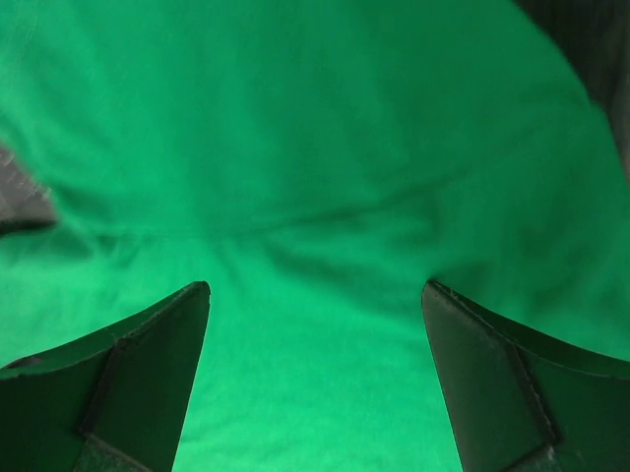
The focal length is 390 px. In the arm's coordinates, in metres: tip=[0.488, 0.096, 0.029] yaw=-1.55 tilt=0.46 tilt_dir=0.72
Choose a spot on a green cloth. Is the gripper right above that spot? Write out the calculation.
Green cloth: at (313, 157)
Going straight down, the gripper lands at: (325, 269)
Error right in the image ≈ -0.005 m
Error up in the image ≈ 0.047 m
Image right, in the arm's axes = (cos(yaw), sin(yaw)) = (cos(-1.55), sin(-1.55)) = (0.021, -1.000)
Image up, in the arm's axes = (-sin(yaw), cos(yaw)) = (1.000, 0.021)
Move = error right × image right + error up × image up = -0.005 × (0.021, -1.000) + 0.047 × (1.000, 0.021) = (0.047, 0.006) m
Target = tip + move = (0.488, 0.096) + (0.047, 0.006) = (0.535, 0.102) m
Distance to move = √(0.047² + 0.006²) = 0.047 m
Lined up (within 0.02 m)? 0.047 ≥ 0.02, so no
